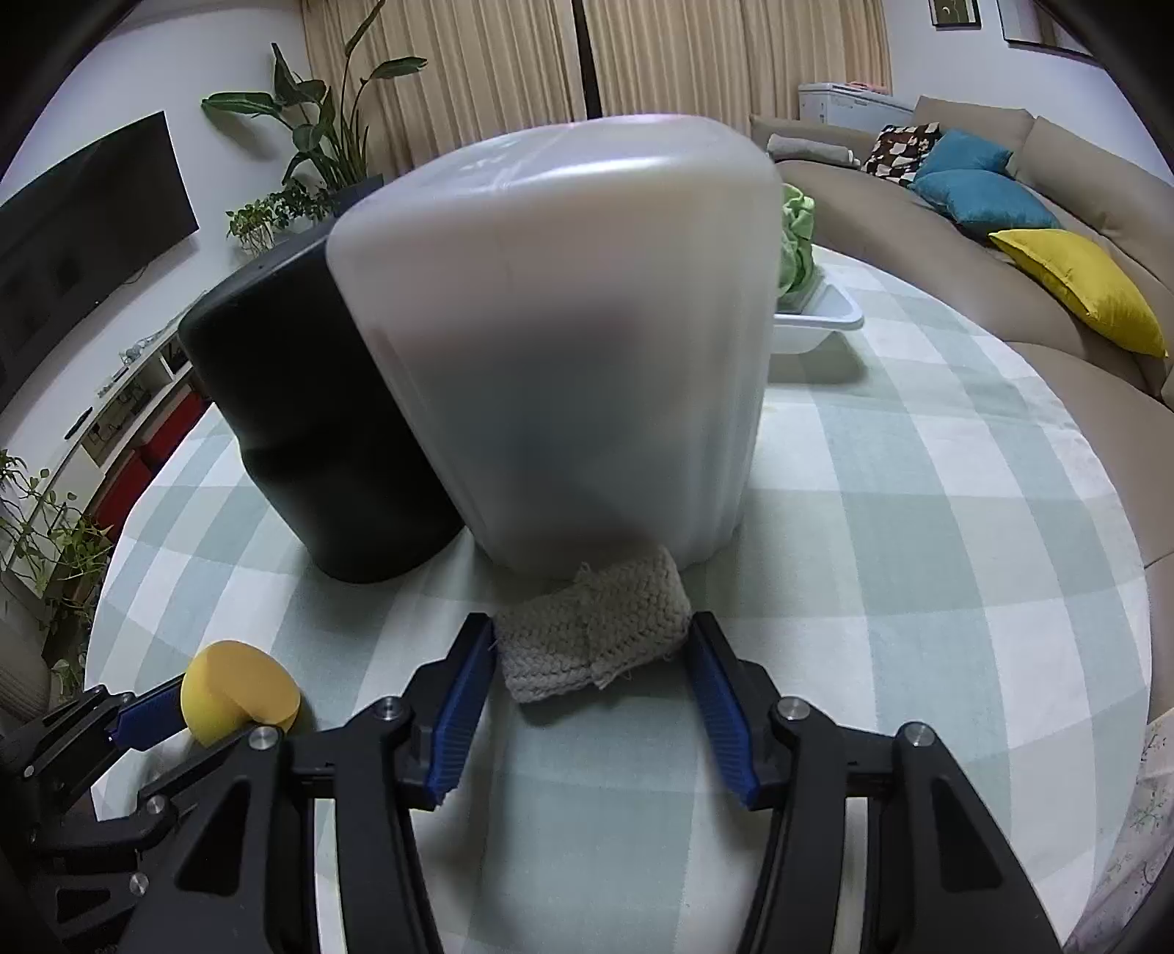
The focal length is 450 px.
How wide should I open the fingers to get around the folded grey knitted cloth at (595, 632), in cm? I'd estimate 2.8 centimetres.
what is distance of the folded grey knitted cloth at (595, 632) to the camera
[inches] Maybe 4.3 inches.
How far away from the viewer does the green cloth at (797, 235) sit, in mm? That's 205 millimetres.
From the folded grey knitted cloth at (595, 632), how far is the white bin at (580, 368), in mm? Approximately 65 millimetres.
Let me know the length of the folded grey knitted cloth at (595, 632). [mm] I'd say 53 millimetres.
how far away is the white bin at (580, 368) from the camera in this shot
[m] 0.075 metres, roughly.
